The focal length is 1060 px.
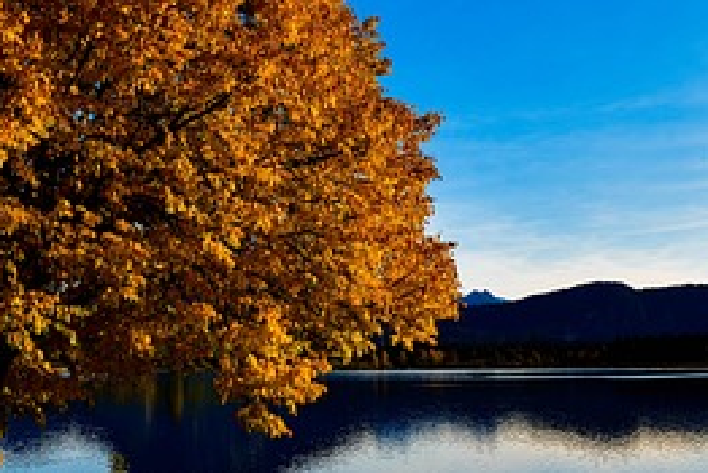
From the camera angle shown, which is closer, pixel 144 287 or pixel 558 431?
pixel 144 287

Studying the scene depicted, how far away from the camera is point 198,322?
15.7 meters

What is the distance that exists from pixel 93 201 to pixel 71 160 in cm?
78

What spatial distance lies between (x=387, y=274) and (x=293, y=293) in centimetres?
202

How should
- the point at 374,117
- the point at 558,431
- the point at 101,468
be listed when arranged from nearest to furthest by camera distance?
the point at 374,117
the point at 101,468
the point at 558,431

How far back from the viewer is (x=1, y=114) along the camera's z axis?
13.4 m

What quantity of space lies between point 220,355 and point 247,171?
3165mm

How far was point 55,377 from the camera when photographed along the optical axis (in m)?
19.0

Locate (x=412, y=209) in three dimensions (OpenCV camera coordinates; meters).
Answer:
(0.98, -0.49, 18.71)

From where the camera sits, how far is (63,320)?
51.8 feet

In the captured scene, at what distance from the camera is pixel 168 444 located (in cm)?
6618

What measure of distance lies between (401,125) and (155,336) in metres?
5.80

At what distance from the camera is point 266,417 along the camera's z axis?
17.0m

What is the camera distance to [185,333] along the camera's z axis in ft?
53.7

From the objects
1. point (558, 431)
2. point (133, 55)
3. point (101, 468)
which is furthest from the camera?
point (558, 431)

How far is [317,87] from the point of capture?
16.3 meters

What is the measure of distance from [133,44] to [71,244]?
9.92 ft

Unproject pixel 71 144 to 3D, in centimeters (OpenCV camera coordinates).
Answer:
(-417, -135, 1529)

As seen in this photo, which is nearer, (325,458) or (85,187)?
(85,187)

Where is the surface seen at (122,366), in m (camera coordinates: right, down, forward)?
(-3.75, 2.08, 17.07)

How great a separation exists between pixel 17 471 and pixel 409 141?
41.4m

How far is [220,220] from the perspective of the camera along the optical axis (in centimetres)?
1565

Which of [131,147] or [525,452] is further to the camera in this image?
[525,452]
